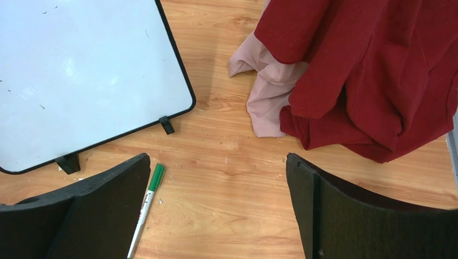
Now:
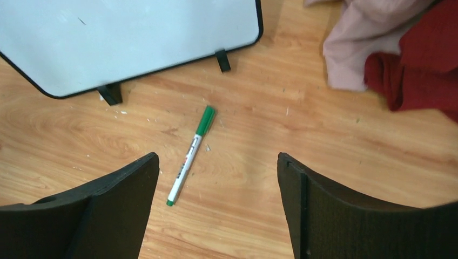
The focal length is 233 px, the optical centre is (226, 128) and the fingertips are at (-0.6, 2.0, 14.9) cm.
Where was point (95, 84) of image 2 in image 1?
[54, 157]
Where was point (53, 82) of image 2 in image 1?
[11, 159]
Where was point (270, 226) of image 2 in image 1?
out of view
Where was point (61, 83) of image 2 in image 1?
[20, 159]
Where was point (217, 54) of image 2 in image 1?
[160, 121]
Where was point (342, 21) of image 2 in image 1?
[255, 87]
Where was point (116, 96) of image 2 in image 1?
[74, 165]
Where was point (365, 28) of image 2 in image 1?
[273, 90]
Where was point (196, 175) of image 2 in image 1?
[151, 229]
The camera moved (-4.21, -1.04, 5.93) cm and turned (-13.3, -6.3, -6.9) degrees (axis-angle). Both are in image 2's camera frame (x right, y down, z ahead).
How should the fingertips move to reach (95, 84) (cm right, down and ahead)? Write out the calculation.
Same point in image 1: (54, 157)
Lens distortion: small
Corrected for the turn = (54, 157) rotated by (13.3, 6.3, 6.9) degrees = (91, 84)
Parallax in x = 91 - 95 = -4 px, too small to triangulate
Depth ≈ 30.3 cm
Right of the camera ≈ -17.2 cm
Down from the camera ≈ -5.7 cm
Offset = (right, down, depth) - fingertips = (-17.2, -5.7, 30.3) - (-0.6, 2.0, 14.9) = (-16.6, -7.7, 15.4) cm
Would closing now pinch that exact spot? no
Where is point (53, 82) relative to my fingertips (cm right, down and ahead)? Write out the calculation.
Same point in image 1: (11, 159)
Lens distortion: small
Corrected for the turn = (11, 159) rotated by (13.3, 6.3, 6.9) degrees = (54, 82)
Parallax in x = 54 - 53 = 1 px, too small to triangulate
Depth ≈ 29.2 cm
Right of the camera ≈ -22.0 cm
Down from the camera ≈ -5.8 cm
Offset = (right, down, depth) - fingertips = (-22.0, -5.8, 29.2) - (-0.6, 2.0, 14.9) = (-21.4, -7.8, 14.3) cm
Would closing now pinch that exact spot? no
